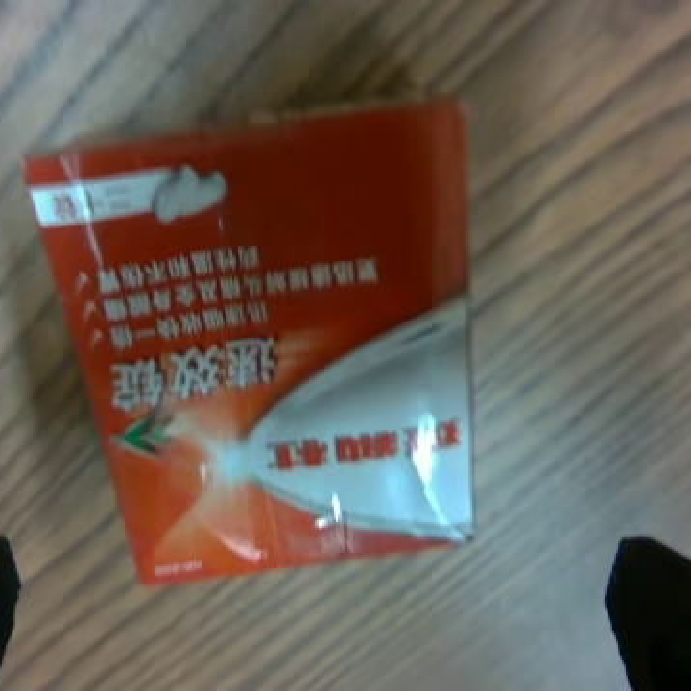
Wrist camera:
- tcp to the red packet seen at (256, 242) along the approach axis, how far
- 3.0 cm
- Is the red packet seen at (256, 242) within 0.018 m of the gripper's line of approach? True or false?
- false
